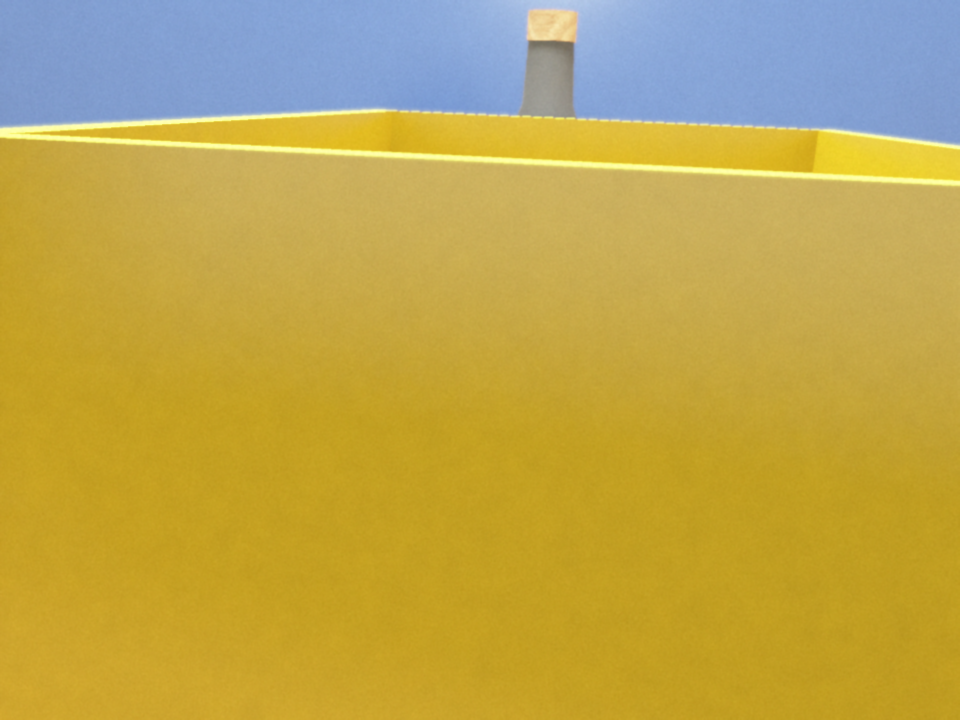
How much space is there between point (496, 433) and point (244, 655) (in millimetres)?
75

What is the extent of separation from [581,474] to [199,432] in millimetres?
75

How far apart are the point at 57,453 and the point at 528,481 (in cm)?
9.6

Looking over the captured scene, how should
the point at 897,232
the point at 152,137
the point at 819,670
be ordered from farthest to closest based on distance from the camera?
the point at 152,137 > the point at 819,670 > the point at 897,232

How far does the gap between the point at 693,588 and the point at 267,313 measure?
9.7 cm

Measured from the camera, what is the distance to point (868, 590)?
0.559ft

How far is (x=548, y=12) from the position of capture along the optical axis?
0.53 meters

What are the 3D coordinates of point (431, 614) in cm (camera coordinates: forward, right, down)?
(18.3, -1.0, 5.2)

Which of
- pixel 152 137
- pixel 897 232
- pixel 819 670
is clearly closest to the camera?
pixel 897 232

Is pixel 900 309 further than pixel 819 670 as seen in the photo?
No

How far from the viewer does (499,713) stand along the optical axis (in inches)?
7.39

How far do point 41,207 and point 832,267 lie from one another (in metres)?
0.14

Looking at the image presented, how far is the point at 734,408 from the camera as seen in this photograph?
0.16 meters

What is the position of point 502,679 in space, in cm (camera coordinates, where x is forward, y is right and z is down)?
(18.5, 0.5, 6.6)

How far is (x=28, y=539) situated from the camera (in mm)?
189

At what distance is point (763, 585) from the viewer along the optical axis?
173mm

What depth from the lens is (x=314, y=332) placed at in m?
0.17

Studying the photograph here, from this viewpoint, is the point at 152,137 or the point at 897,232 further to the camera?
the point at 152,137

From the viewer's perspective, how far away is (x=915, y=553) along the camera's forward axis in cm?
16.7

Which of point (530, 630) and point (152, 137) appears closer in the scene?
point (530, 630)

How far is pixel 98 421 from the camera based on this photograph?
180 mm

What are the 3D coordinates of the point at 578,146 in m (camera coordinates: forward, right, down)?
(0.512, 0.056, -0.122)
